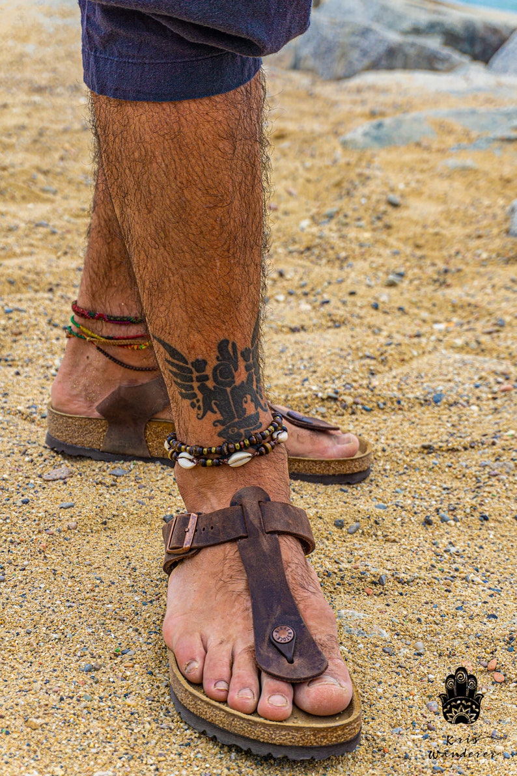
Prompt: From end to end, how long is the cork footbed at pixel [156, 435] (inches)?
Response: 11 inches.

